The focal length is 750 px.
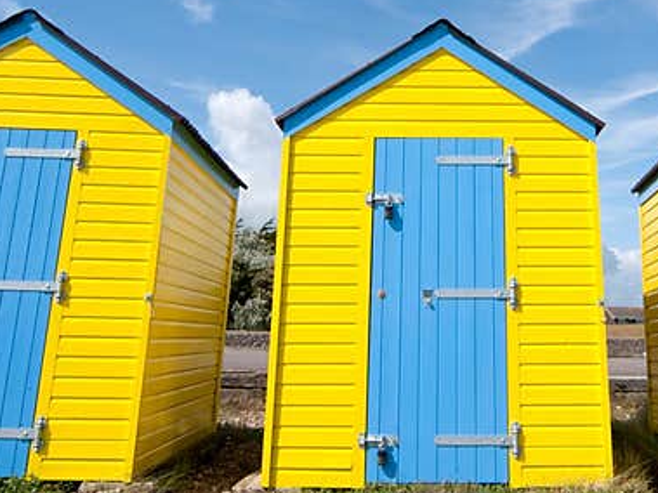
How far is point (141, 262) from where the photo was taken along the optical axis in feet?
28.5

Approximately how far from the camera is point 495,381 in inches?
315

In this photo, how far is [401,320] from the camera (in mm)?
8226

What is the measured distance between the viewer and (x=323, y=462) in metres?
8.22

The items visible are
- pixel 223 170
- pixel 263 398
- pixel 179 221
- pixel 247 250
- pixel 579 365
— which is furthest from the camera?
pixel 247 250

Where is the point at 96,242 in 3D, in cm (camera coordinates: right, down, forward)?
(-246, -10, 874)

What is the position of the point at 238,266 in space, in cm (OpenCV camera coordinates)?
(-358, 69, 3272)

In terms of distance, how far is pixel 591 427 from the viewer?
7852 millimetres

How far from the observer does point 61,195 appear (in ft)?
29.0

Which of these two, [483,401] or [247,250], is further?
[247,250]

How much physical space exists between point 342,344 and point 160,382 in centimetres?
231

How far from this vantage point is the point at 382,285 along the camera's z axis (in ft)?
27.2

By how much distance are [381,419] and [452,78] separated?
3825 millimetres

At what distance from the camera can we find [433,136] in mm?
8465

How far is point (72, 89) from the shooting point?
9008 mm

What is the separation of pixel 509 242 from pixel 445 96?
1.85m

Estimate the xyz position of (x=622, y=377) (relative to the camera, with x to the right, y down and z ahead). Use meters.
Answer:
(6.84, 3.05, 17.24)

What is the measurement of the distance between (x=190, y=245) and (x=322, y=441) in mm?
3215

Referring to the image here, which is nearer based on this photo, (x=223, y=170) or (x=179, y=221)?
(x=179, y=221)

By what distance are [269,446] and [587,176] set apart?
4439 millimetres

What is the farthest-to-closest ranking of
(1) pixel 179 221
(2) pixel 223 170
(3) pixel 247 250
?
(3) pixel 247 250 → (2) pixel 223 170 → (1) pixel 179 221

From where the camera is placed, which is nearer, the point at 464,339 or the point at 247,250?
the point at 464,339

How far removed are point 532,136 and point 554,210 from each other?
90 centimetres
